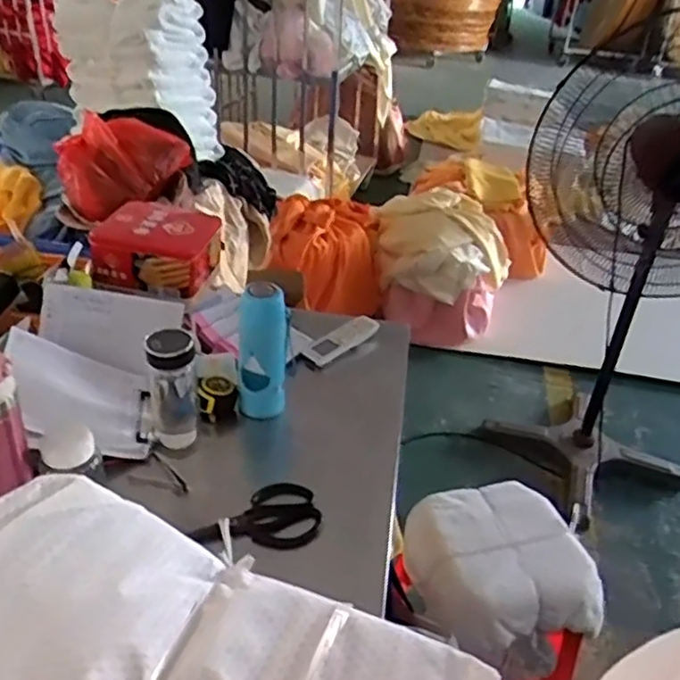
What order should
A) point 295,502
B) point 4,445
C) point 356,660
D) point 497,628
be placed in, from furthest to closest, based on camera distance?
1. point 497,628
2. point 295,502
3. point 4,445
4. point 356,660

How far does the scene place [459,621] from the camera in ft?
3.79

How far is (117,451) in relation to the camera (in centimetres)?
94.7

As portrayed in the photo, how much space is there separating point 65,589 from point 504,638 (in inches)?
33.12

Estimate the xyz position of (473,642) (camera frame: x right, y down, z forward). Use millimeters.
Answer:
(228, 518, 1148)

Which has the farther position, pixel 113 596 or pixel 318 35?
pixel 318 35

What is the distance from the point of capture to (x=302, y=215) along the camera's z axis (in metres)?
2.37

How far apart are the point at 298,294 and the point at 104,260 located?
94.8 centimetres

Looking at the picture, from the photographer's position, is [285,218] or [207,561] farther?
[285,218]

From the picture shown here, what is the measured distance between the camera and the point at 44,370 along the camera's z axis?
0.93 metres

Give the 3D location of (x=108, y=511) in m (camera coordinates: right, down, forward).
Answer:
(-0.219, 0.162, 0.634)

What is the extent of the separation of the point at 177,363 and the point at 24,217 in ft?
3.33

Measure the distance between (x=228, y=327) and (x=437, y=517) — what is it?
1.851 feet

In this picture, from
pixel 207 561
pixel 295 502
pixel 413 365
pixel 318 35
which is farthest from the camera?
pixel 318 35

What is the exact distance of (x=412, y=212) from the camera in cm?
262.0

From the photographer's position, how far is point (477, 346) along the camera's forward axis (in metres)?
2.55

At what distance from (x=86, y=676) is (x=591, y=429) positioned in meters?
1.90

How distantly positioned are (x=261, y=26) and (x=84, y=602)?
8.370 feet

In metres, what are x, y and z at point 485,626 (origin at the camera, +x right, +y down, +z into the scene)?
(0.247, 0.488, 1.146)

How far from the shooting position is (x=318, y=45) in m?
2.69

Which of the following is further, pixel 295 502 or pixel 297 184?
pixel 297 184

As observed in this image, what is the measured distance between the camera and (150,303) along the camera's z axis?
1047 mm

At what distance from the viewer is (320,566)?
1080mm
